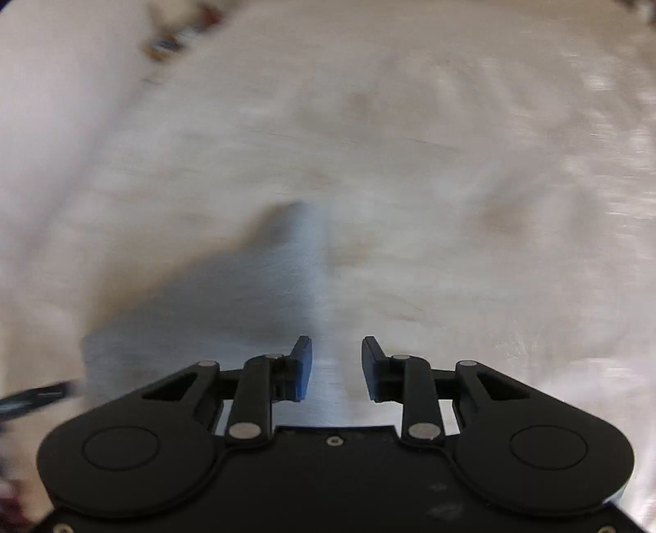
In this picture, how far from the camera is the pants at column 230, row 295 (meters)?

~0.289m

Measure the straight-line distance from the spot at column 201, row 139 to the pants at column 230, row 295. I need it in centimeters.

~30.3cm

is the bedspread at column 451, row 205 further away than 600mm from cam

no

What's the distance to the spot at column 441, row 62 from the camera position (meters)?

~0.369m

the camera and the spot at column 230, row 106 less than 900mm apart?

yes

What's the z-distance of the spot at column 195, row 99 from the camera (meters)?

~0.516m

